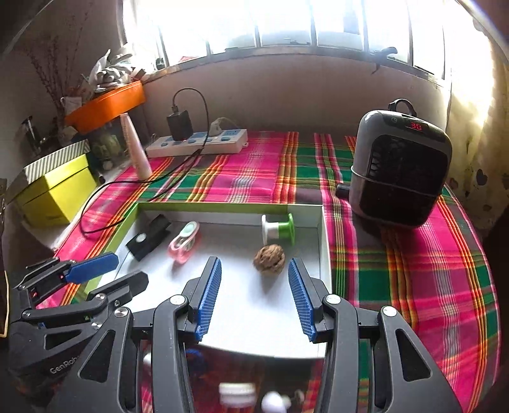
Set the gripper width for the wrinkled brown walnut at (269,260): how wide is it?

Probably around 27 millimeters.

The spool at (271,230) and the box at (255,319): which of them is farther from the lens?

the spool

